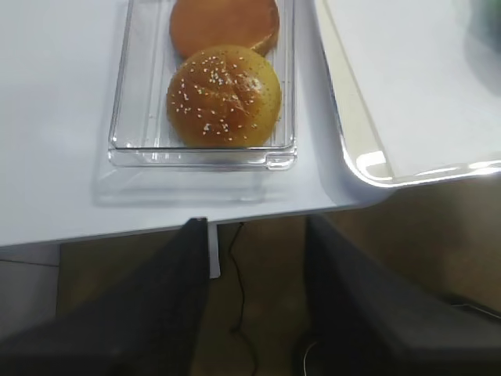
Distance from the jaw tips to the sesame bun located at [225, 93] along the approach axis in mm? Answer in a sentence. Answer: The forward distance from the fingertips along the tool axis to the sesame bun located at [225, 93] is 183 millimetres.
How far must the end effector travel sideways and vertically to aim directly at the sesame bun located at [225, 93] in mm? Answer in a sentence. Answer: The in-plane displacement between the gripper axis and the sesame bun located at [225, 93] amounts to 19 millimetres to the left and 19 millimetres up.
